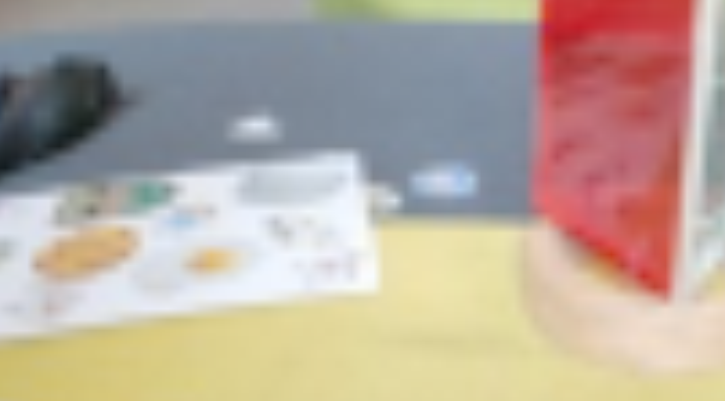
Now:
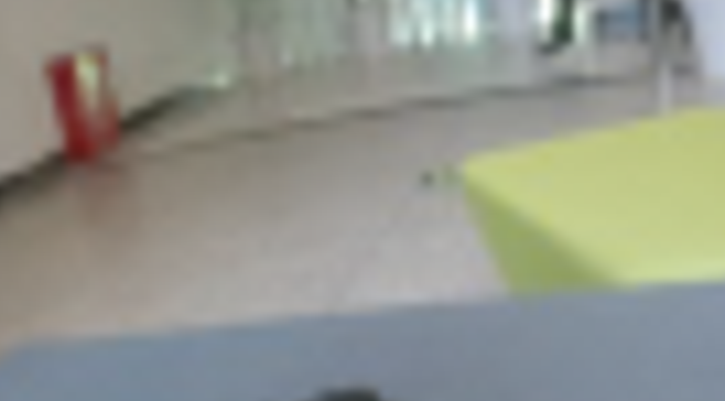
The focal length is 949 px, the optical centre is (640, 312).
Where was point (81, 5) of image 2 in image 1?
out of view
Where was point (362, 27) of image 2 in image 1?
out of view
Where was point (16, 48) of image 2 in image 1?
out of view
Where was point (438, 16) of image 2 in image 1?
out of view
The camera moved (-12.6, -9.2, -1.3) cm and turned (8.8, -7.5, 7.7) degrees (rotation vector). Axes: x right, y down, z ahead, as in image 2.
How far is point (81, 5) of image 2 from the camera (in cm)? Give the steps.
Match in image 1: out of view, so can't triangulate
Depth by eye ≈ 469.4 cm
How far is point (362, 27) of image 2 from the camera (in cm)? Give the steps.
Match in image 1: out of view, so can't triangulate
Depth by eye ≈ 611.9 cm
